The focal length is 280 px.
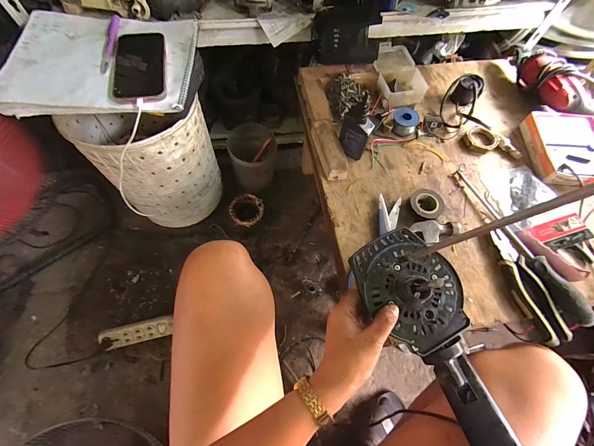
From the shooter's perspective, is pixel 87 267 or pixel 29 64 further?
pixel 87 267

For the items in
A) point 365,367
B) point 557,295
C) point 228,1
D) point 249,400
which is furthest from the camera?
point 228,1

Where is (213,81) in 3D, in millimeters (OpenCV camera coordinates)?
(-256, -435, 854)

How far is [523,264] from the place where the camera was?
46.0cm

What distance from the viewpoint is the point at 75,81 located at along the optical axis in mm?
464

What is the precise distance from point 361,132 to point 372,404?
608 millimetres

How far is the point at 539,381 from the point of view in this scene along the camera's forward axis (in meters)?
0.377

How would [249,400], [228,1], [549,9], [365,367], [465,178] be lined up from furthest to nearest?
[549,9], [228,1], [465,178], [249,400], [365,367]

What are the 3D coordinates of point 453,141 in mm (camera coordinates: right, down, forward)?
(331, -173, 589)

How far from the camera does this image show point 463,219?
513 millimetres

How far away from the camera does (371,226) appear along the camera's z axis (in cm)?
50.1

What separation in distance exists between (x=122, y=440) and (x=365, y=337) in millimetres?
666

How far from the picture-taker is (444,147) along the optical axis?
1.910ft

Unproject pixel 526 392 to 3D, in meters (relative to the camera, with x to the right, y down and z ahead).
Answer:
(0.307, 0.227, 0.372)

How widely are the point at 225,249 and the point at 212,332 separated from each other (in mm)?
116

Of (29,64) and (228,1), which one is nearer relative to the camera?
(29,64)

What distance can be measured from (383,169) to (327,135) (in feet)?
0.431

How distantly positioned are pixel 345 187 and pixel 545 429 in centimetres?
44.1

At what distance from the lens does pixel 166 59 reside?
0.496m

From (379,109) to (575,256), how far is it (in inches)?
17.95

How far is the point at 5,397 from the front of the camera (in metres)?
0.624

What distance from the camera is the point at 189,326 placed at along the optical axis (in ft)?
1.257
